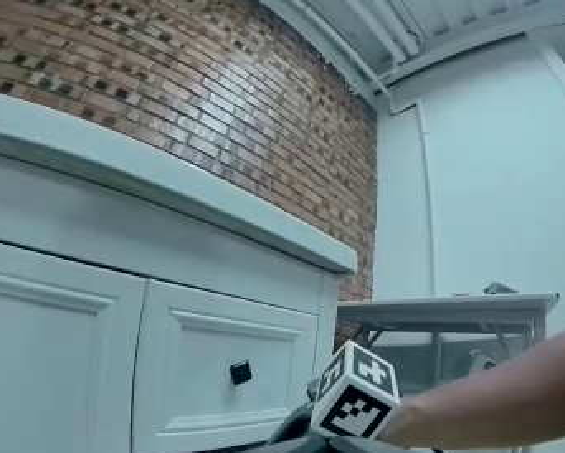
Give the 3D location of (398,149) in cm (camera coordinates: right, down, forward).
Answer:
(75.8, -55.0, 162.4)

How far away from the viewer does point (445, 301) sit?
1.665 ft

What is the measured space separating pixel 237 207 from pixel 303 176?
900 millimetres

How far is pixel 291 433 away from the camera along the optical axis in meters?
0.235

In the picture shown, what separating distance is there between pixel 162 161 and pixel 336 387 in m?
0.317

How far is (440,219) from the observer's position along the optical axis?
119.8 centimetres

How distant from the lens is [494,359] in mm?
469

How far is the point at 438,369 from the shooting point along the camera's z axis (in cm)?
82.9

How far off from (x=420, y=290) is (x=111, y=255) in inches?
49.50

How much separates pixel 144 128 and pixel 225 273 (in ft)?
2.378

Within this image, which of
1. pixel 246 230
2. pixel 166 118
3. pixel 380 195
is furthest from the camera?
pixel 380 195

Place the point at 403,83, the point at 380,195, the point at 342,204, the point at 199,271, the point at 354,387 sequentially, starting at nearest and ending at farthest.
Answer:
1. the point at 354,387
2. the point at 199,271
3. the point at 342,204
4. the point at 380,195
5. the point at 403,83

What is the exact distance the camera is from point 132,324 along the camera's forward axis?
260 millimetres

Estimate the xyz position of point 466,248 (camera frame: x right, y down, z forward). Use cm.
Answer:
(88.2, 5.8, 103.1)

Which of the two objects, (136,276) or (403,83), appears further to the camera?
(403,83)

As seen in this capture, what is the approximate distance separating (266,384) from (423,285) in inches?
42.22

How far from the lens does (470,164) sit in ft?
3.949

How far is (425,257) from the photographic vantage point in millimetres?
1170

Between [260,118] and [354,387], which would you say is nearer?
[354,387]

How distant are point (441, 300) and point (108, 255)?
25.85 inches

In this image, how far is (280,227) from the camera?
39.0cm

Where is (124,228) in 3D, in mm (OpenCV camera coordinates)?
(-192, -6, 291)

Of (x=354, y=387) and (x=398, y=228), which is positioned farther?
(x=398, y=228)
